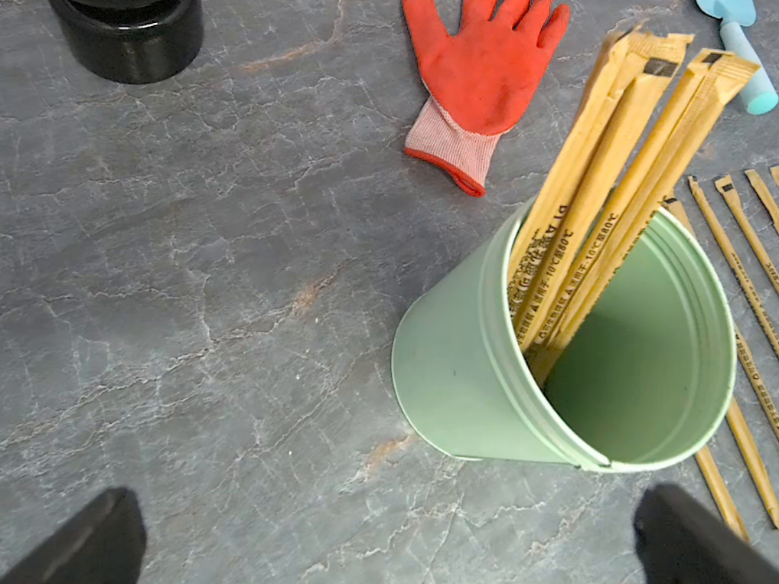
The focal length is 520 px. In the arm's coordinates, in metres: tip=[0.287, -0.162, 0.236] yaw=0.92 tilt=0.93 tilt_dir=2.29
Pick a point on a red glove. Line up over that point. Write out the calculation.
Red glove: pixel (482, 57)
Spot straight below the gripper: (281, 491)
Gap right in the picture ≈ 0.139 m
Gap up in the picture ≈ 0.297 m
Picture right, in the arm's axes = (cos(yaw), sin(yaw)) = (cos(0.92), sin(0.92)) = (0.606, 0.796)
Picture up, in the arm's axes = (-sin(yaw), cos(yaw)) = (-0.796, 0.606)
Move = gap right * picture right + gap up * picture up = 0.139 * (0.606, 0.796) + 0.297 * (-0.796, 0.606) = (-0.152, 0.291) m
Goal = tip + move = (0.287, -0.162) + (-0.152, 0.291) = (0.135, 0.129) m
Length of the move = sqrt((-0.152)^2 + 0.291^2) = 0.328 m
Already lined up (within 0.02 m)? 0.328 >= 0.02, so no
